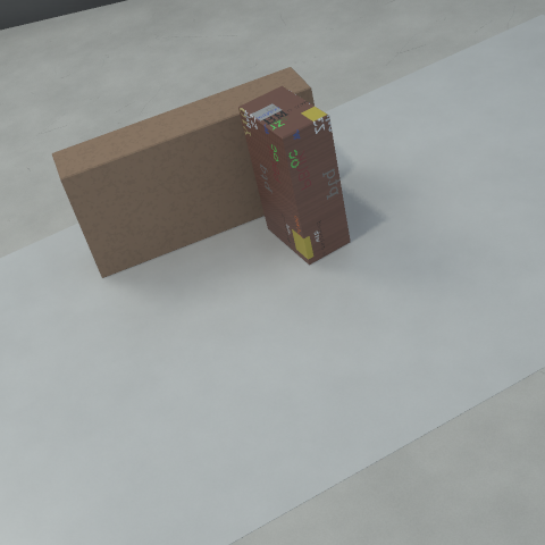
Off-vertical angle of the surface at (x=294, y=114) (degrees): 90
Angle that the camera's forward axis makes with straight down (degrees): 50
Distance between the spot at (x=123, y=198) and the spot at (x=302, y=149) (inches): 5
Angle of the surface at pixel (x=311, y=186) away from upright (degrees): 0
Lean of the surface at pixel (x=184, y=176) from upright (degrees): 0
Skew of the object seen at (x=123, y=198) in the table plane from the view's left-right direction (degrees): 21
